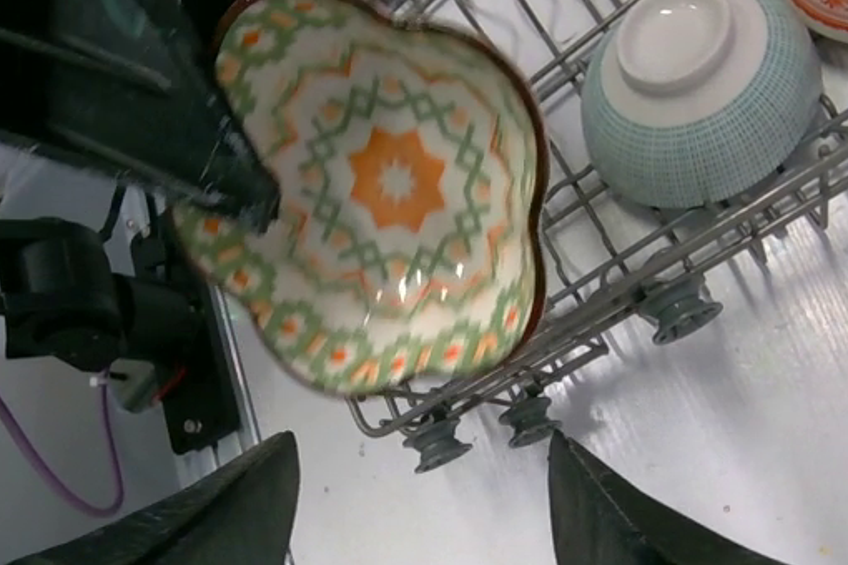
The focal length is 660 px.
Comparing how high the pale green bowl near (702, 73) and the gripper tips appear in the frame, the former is higher.
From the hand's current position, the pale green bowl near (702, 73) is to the right.
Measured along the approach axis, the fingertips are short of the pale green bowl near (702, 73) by 19 centimeters.
